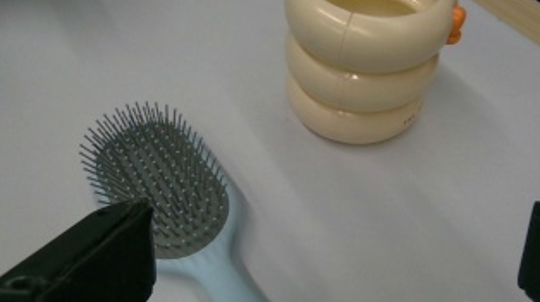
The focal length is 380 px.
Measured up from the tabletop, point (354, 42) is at 3in.
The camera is 8in above the tabletop.
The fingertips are 5in off the tabletop.
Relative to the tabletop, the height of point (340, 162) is 0in.
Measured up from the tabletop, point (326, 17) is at 4in.
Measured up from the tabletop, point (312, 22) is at 4in.
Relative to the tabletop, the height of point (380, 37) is 4in.
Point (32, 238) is 0in above the tabletop.
